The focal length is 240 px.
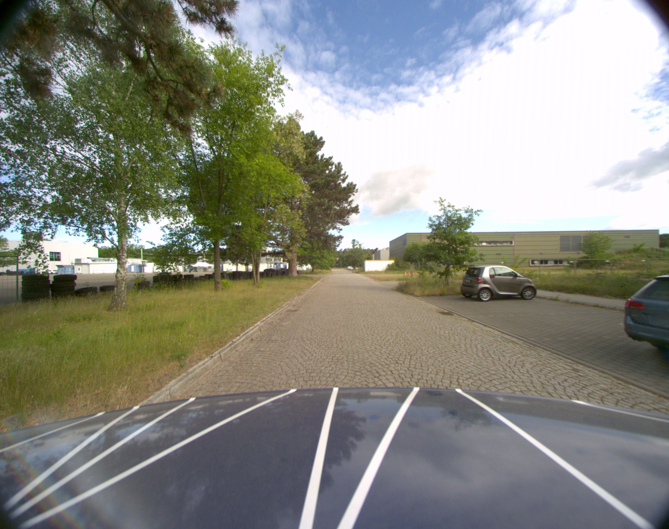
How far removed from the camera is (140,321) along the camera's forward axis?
6.11m

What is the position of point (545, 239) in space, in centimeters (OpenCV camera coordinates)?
(5726, -669, 6430)

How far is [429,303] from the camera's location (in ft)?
36.2

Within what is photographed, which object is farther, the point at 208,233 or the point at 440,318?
the point at 208,233

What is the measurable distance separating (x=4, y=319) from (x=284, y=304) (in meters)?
7.13

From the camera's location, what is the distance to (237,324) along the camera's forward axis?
6151 mm

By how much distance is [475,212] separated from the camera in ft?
42.5

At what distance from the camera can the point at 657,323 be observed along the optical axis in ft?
12.2

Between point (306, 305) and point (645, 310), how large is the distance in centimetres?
937

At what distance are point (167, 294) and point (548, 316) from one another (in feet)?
52.0

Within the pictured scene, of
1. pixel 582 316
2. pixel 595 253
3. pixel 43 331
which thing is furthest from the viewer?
pixel 595 253

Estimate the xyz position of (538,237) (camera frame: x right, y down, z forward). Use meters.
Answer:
(55.22, -7.34, 64.34)

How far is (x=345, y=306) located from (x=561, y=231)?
8217 centimetres

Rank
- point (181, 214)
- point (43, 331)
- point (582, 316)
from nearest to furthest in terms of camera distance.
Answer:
1. point (43, 331)
2. point (582, 316)
3. point (181, 214)

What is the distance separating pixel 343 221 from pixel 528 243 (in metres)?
62.6

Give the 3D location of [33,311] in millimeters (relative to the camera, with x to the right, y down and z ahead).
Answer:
(-8193, 1299, 6540)

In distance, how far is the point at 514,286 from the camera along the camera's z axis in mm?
10064

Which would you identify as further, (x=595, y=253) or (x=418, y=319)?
(x=595, y=253)

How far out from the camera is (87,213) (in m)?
7.67

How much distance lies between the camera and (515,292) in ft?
33.2

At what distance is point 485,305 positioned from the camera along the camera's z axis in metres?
10.0

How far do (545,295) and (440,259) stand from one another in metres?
5.18

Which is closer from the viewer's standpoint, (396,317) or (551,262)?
(396,317)
